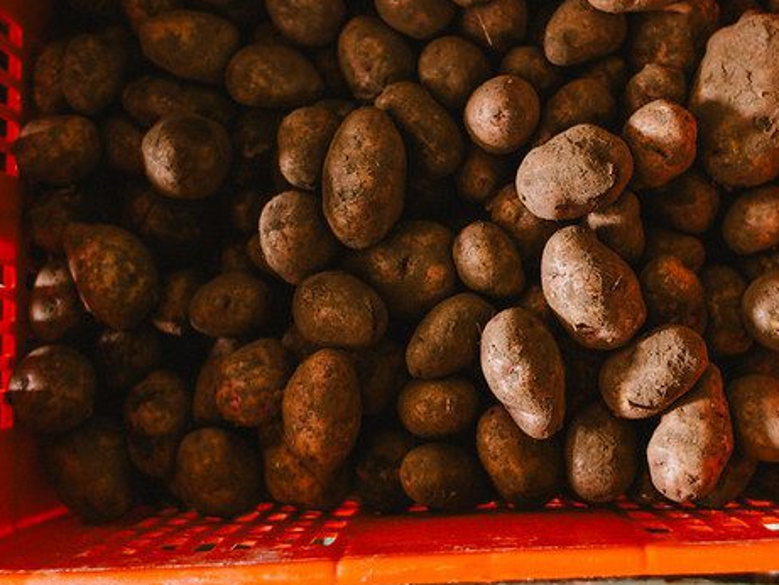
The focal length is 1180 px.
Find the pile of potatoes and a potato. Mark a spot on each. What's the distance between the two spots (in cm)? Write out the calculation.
Pile of potatoes: at (480, 218), depth ≈ 69.9 cm
Potato: at (754, 98), depth ≈ 64.7 cm
Gap across the image ≈ 16.2 cm
Depth gap = 69.9 − 64.7 = 5.2 cm
Straight-line distance = √(gap across the image² + depth gap²) = √(16.2² + 5.2²) = 17.0 cm
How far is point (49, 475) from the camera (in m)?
0.675
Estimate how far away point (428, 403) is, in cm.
64.7
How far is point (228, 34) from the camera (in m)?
0.700
